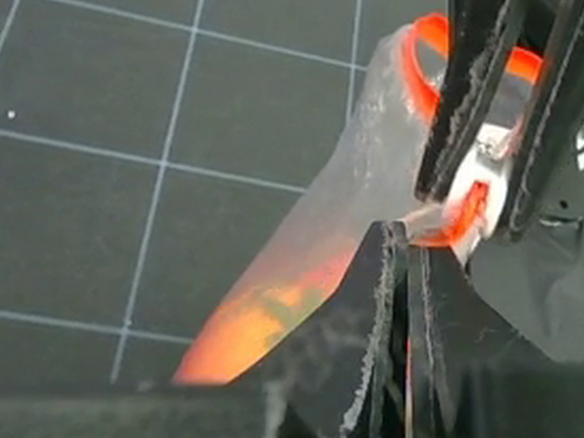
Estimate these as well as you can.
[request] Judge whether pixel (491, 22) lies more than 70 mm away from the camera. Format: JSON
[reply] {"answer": true}
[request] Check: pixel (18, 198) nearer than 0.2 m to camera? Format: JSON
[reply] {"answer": false}
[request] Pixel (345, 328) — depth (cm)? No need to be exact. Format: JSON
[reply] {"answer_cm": 10}
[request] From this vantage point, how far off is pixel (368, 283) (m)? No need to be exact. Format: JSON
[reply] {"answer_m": 0.11}
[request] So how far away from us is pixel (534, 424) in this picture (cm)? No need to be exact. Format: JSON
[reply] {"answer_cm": 3}
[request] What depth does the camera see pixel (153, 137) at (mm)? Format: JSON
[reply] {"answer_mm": 517}
